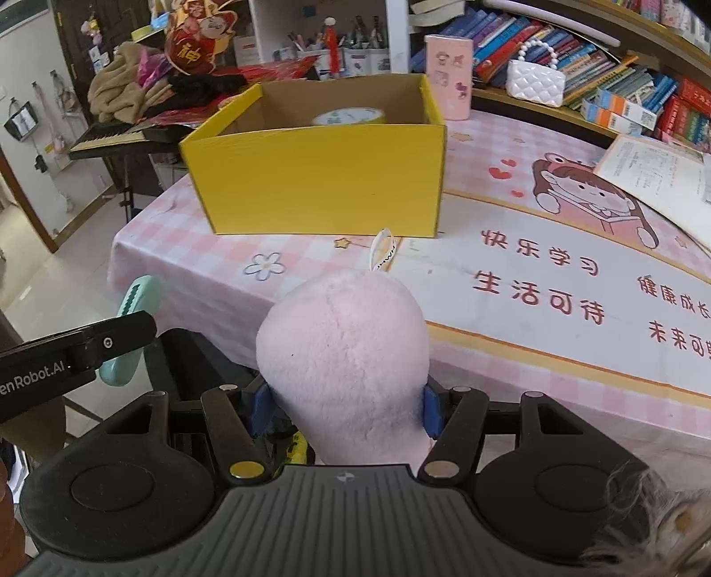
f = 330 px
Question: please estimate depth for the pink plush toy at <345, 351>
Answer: Somewhere near 4.1 inches.

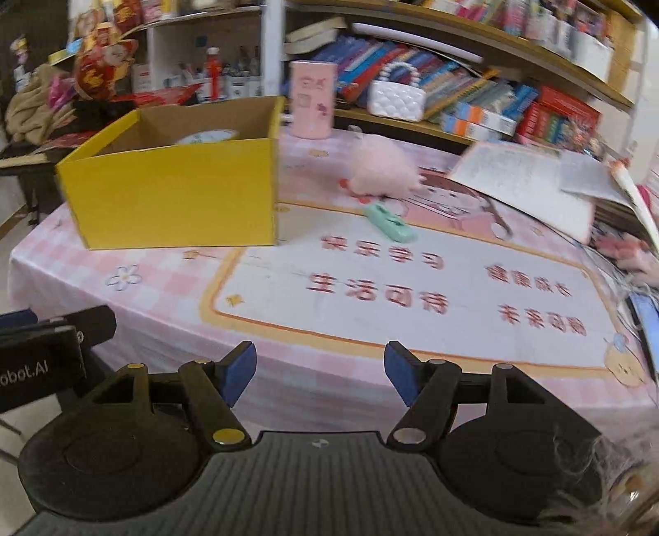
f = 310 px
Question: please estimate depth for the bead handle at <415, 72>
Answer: Somewhere near 22.5 inches.

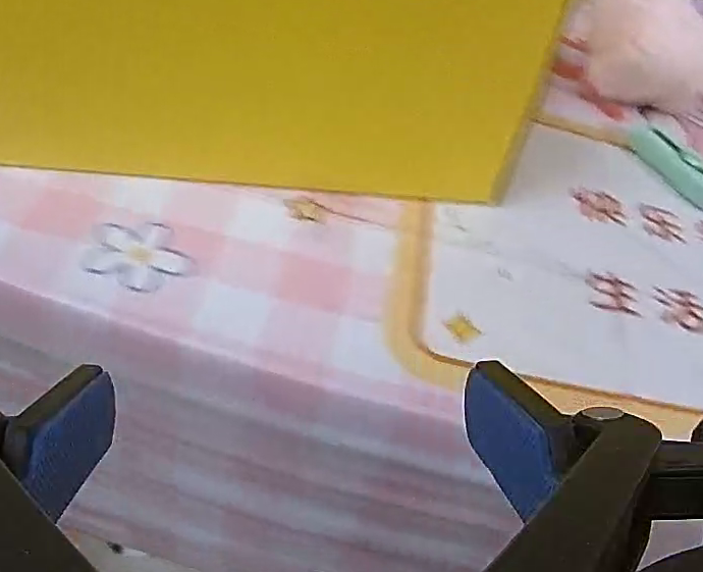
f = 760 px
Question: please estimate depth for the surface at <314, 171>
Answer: Somewhere near 12.7 inches.

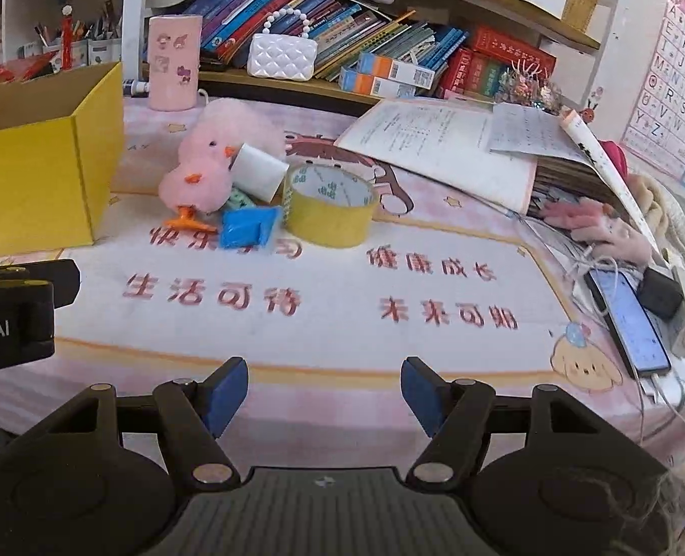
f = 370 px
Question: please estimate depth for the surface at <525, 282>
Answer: Somewhere near 14.7 inches.

